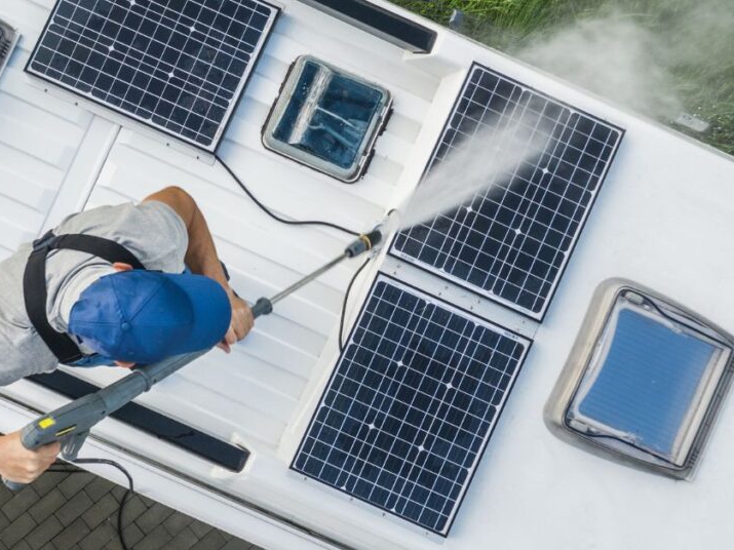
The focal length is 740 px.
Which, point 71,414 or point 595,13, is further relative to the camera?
point 595,13

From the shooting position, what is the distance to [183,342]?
319 centimetres

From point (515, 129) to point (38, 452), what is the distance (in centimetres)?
285

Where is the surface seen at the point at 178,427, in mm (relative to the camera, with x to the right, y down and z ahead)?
(-1033, 836, 4092)

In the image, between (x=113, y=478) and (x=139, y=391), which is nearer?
(x=139, y=391)

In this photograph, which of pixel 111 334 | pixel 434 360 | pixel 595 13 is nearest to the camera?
pixel 111 334

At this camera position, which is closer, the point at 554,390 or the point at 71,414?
the point at 71,414

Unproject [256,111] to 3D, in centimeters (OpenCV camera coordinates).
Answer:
(-65, -97, 439)

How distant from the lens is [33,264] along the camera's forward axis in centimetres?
333

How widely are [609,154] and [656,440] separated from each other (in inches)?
63.1

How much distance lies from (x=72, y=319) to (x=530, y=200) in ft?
7.87

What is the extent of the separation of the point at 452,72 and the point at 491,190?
0.73m

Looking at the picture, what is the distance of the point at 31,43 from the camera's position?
14.6 ft

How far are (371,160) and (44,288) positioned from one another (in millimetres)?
1939

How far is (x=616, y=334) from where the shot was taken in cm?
398

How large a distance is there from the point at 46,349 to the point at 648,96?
5601 millimetres

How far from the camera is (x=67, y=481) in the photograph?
748 centimetres

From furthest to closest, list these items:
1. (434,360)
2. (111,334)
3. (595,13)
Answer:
(595,13) → (434,360) → (111,334)

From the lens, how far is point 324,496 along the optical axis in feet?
13.3

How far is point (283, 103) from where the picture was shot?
4.29 meters

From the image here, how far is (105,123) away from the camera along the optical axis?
174 inches

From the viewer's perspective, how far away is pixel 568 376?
4.05 meters

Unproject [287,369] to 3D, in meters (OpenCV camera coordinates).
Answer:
(-0.46, 0.56, 4.35)
